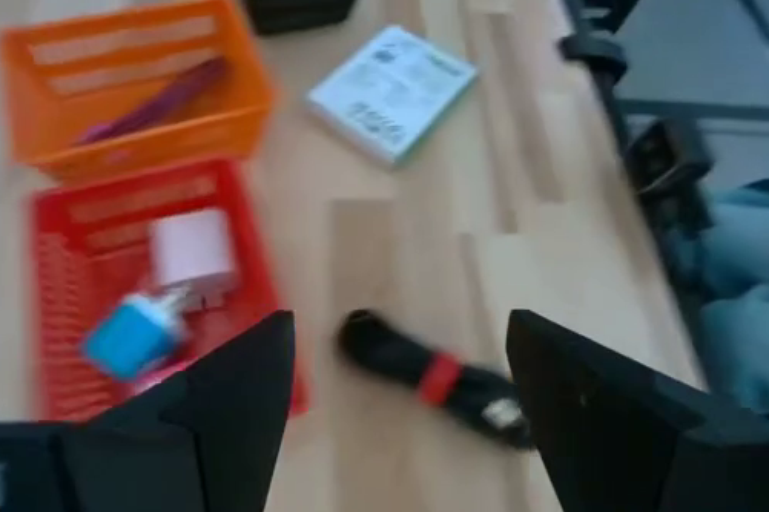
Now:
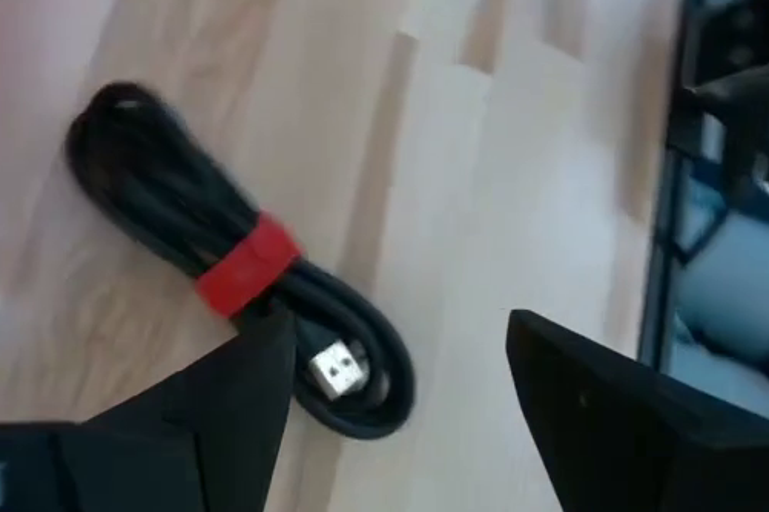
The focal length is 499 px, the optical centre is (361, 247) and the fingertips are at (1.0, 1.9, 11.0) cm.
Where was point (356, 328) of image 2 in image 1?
[502, 391]
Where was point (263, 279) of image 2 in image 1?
[448, 376]
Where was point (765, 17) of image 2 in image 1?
[660, 142]
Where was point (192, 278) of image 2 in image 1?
[414, 389]
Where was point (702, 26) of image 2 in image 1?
[629, 156]
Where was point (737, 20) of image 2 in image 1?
[644, 148]
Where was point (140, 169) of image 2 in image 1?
[373, 346]
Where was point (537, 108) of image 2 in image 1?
[555, 239]
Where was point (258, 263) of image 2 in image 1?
[443, 369]
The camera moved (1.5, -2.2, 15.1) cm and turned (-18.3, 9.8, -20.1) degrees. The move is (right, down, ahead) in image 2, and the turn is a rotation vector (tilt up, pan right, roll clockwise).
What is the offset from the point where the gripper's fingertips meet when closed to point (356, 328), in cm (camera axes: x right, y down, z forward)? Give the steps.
In image 1: (502, 391)
Lens distortion: small
Without the rotation = (502, 391) rotated by (18.3, -9.8, 20.1) degrees = (383, 251)
Shift in y = 251 − 328 = -77 px
Pixels from centre = 251 − 247 = 4 px
Depth = (focal length × move down − pixels from centre × move ahead) / shift = (499 × (-2.2) − 4 × 15.1) / (-77) = (-1097.8 − 60.4) / (-77) = -1158.2 / (-77) = 15.0 cm
Right of the camera = (x − centre x) × depth / focal length = (356 − 361) × 15.0 / 499 = -0.2 cm
Down from the camera = (y − centre y) × depth / focal length = (328 − 247) × 15.0 / 499 = 2.4 cm
From the fingertips = (right, down, depth) − fingertips = (-0.2, 2.4, 15.0) − (1.0, 1.9, 11.0) = (-1.2, 0.5, 4.0) cm
Is that point where the fingertips would close? no
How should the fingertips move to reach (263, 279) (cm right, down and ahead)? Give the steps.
In image 1: (448, 376)
Lens distortion: small
Without the rotation = (448, 376) rotated by (18.3, -9.8, 20.1) degrees = (341, 222)
Shift in x = 341 − 263 = 78 px
Pixels from centre = 341 − 361 = -20 px
Depth = (focal length × move right − pixels from centre × move ahead) / shift = (499 × 1.5 − (-20) × 15.1) / 78 = (748.5 − (-302)) / 78 = 1050.5 / 78 = 13.5 cm
Right of the camera = (x − centre x) × depth / focal length = (263 − 361) × 13.5 / 499 = -2.7 cm
Down from the camera = (y − centre y) × depth / focal length = (279 − 247) × 13.5 / 499 = 0.9 cm
From the fingertips = (right, down, depth) − fingertips = (-2.7, 0.9, 13.5) − (1.0, 1.9, 11.0) = (-3.7, -1.0, 2.5) cm
Is that point where the fingertips would close? no
